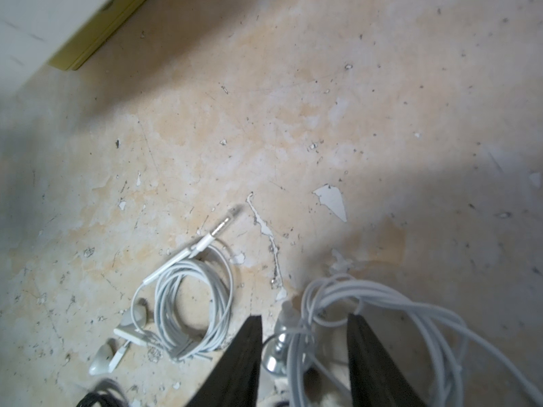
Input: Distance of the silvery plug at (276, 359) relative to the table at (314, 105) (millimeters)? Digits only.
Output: 120
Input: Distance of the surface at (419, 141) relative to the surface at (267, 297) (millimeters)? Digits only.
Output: 103
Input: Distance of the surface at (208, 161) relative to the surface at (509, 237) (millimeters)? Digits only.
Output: 152
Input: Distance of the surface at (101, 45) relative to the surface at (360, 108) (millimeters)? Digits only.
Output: 231
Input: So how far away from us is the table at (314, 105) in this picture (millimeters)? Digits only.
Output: 117
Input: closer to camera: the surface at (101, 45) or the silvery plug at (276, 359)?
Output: silvery plug at (276, 359)
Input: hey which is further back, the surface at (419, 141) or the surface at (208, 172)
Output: surface at (208, 172)
